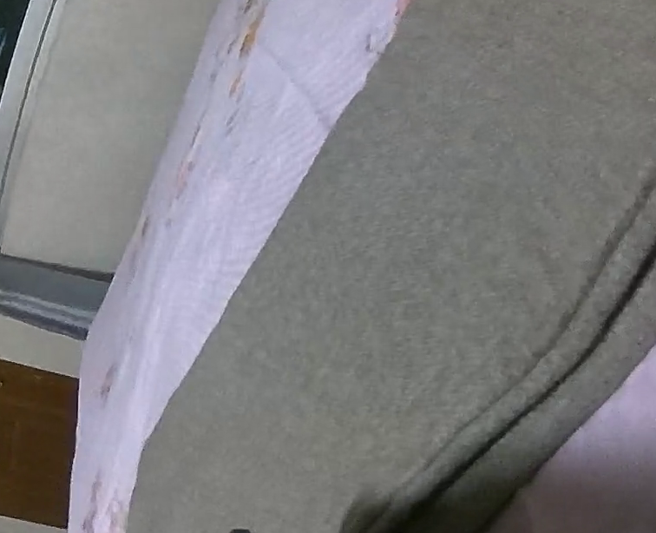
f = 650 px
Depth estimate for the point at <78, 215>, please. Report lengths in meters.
approx. 1.932 m
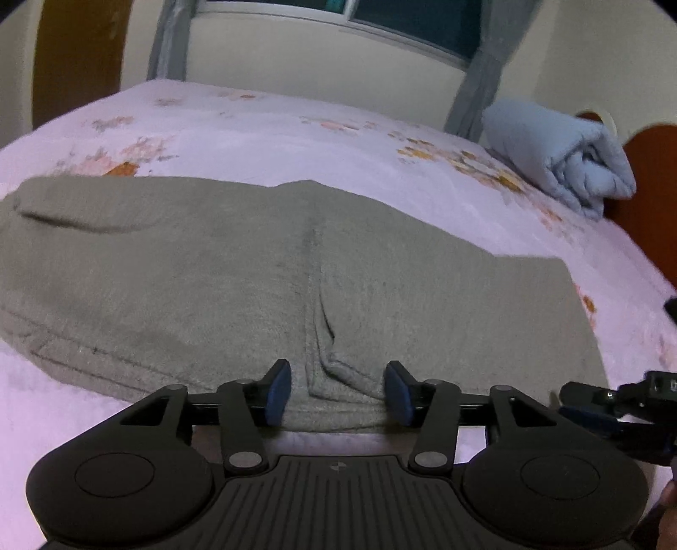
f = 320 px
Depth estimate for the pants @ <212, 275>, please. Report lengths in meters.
approx. 0.176 m
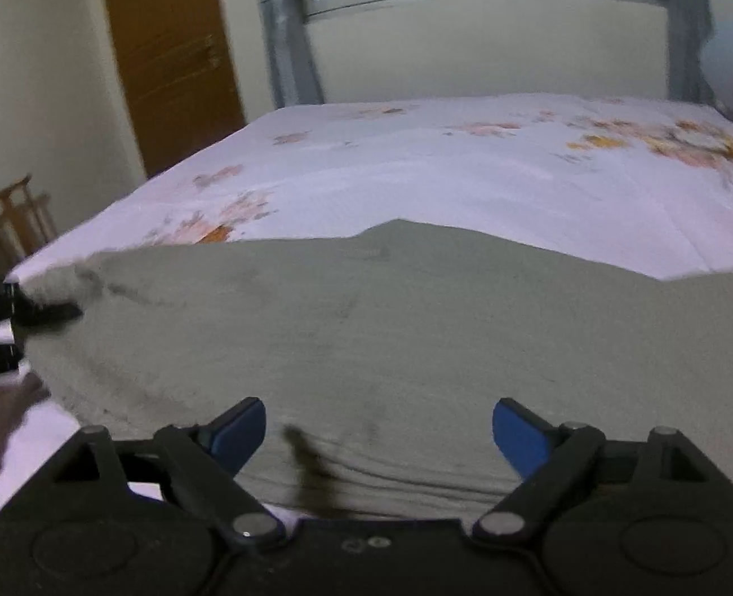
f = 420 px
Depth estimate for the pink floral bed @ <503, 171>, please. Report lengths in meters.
approx. 0.493 m
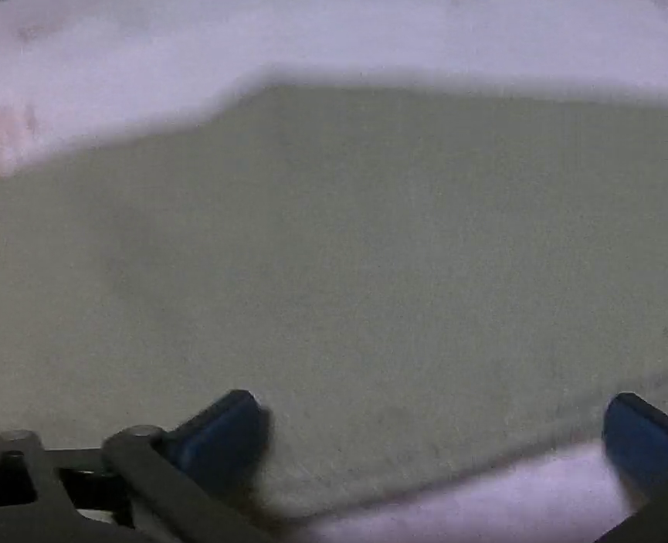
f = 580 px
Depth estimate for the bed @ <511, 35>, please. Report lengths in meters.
approx. 0.436 m
